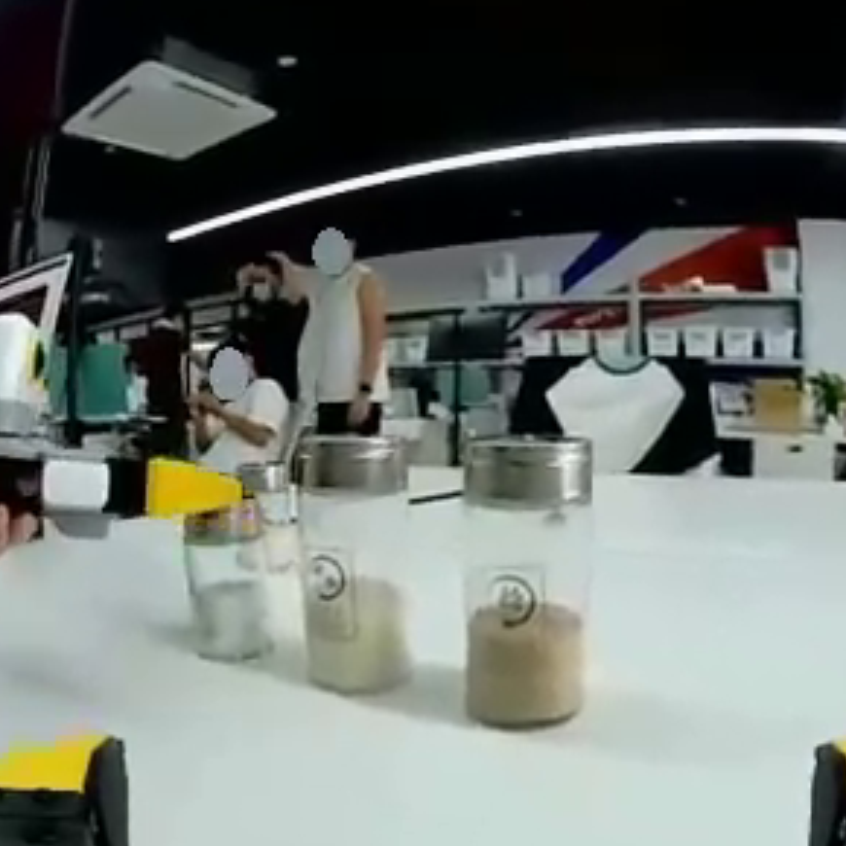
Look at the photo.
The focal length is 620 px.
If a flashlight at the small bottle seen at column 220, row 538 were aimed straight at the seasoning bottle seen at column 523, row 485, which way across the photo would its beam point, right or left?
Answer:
right
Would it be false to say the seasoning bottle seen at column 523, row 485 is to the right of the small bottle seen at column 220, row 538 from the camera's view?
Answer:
no
